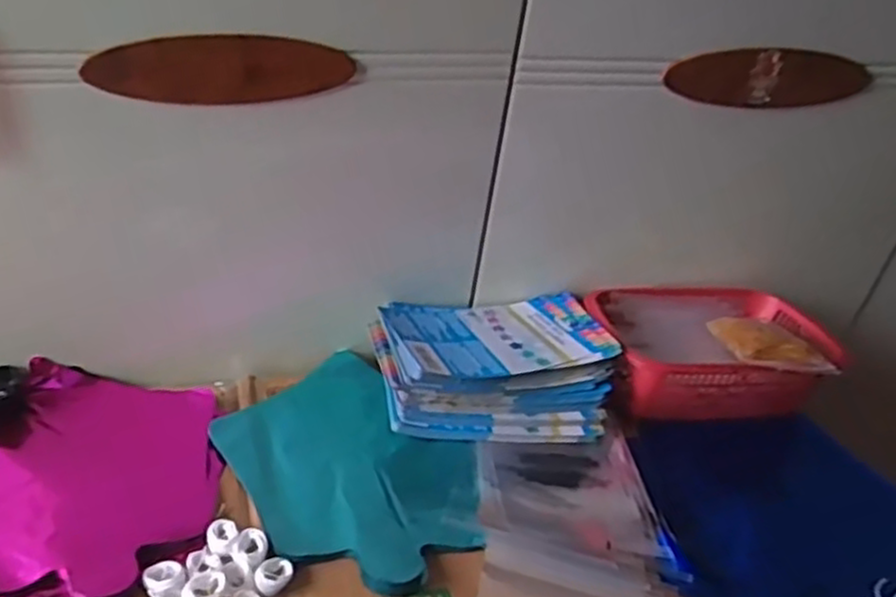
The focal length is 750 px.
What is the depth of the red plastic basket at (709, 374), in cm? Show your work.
Opposite edges: (583, 300), (846, 363)
Actual span ≈ 25.9 cm
Span in the image = sqrt((846 - 583)^2 + (363 - 300)^2) = 270 px
Distance from the camera = focal length * actual span / span in the image = 750 * 25.9 / 270 = 71.9 cm
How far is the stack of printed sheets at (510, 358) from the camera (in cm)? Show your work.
Opposite edges: (377, 362), (622, 347)
Actual span ≈ 22.4 cm
Span in the image = sqrt((622 - 377)^2 + (362 - 347)^2) = 245 px
Distance from the camera = focal length * actual span / span in the image = 750 * 22.4 / 245 = 68.6 cm
